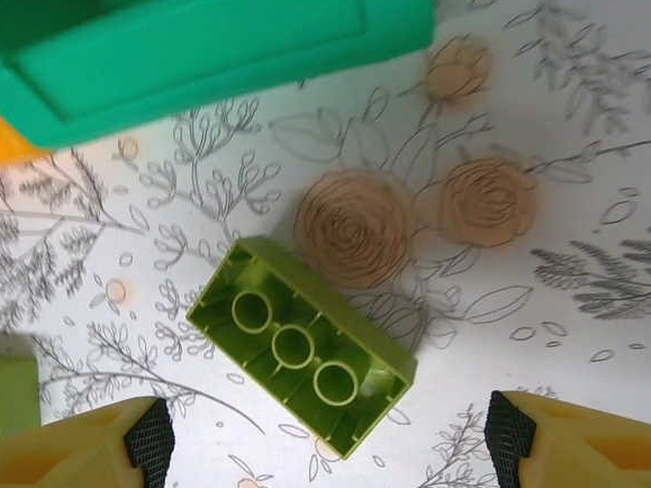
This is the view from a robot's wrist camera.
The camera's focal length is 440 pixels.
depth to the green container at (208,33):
105 millimetres
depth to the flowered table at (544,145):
123 millimetres
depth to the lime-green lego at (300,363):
127 millimetres
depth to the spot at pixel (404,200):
135 millimetres
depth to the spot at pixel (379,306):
140 millimetres
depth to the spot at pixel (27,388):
181 millimetres
